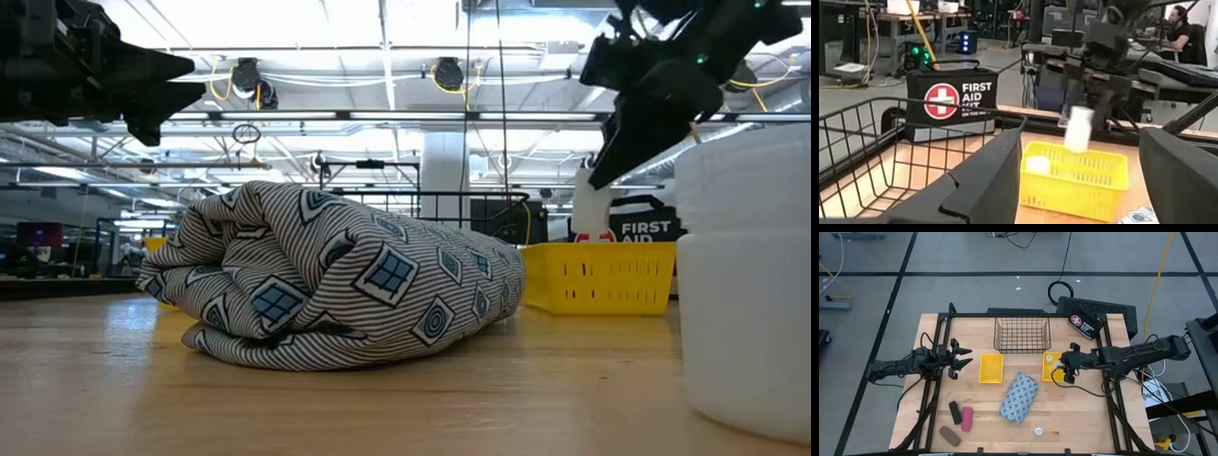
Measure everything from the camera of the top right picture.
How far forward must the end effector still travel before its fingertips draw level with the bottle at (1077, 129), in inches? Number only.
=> 13.4
